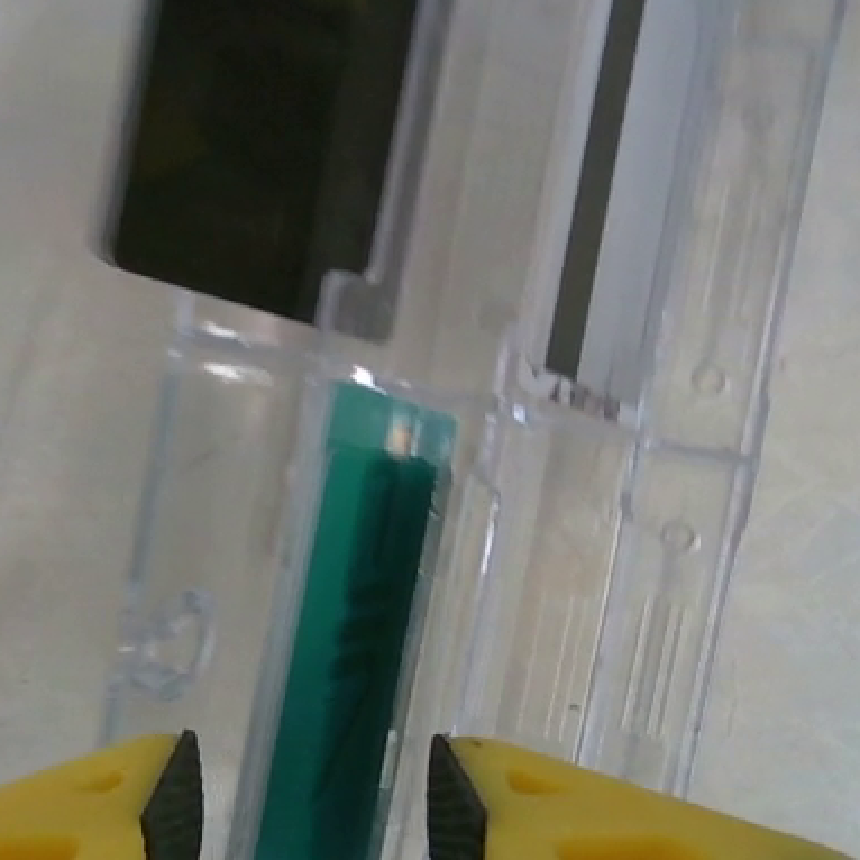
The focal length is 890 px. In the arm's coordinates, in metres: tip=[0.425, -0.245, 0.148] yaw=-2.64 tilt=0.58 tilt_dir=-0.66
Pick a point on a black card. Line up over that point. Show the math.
Black card: at (266, 111)
Going straight down, the gripper lands at: (442, 626)
Gap right in the picture ≈ -0.013 m
Gap up in the picture ≈ 0.085 m
Picture right, in the arm's axes = (cos(yaw), sin(yaw)) = (cos(-2.64), sin(-2.64)) = (-0.877, -0.481)
Picture up, in the arm's axes = (-sin(yaw), cos(yaw)) = (0.481, -0.877)
Move = gap right · picture right + gap up · picture up = -0.013 · (-0.877, -0.481) + 0.085 · (0.481, -0.877) = (0.052, -0.068) m
Target = tip + move = (0.425, -0.245) + (0.052, -0.068) = (0.477, -0.313) m
Length of the move = √(0.052² + (-0.068)²) = 0.086 m
Lined up before the move (within 0.02 m)? 0.086 ≥ 0.02, so no
